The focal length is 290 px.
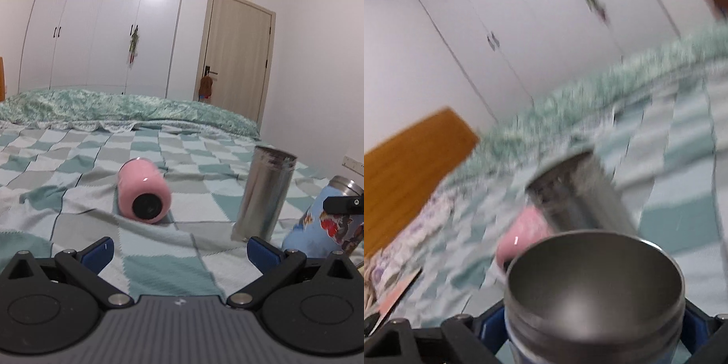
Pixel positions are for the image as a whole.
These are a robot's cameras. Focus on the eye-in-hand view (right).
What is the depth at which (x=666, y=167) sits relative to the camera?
457 mm

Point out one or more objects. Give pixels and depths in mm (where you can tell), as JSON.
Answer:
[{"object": "wooden headboard", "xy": [368, 199], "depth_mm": 1452}, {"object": "blue cartoon cup", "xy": [593, 302]}]

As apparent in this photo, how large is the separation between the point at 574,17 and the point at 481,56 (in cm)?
91.4

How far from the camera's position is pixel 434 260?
0.841 meters

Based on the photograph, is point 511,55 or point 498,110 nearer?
point 511,55

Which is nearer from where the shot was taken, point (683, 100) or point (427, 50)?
point (683, 100)

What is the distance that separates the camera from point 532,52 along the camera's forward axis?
2.282m

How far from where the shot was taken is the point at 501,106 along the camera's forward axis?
8.683ft

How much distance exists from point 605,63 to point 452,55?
4.776ft

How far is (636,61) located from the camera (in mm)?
1018

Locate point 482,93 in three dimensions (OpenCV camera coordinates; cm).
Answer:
(-61.4, -84.6, 265.5)

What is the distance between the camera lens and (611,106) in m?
1.020

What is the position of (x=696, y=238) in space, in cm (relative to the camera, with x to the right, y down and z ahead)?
(15.3, 5.5, 26.9)

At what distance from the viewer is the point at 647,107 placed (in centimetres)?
87.7

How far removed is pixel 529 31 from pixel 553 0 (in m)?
0.331

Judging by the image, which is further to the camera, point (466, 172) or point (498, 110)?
point (498, 110)

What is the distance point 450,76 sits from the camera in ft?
8.154

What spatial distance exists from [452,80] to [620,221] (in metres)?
2.642
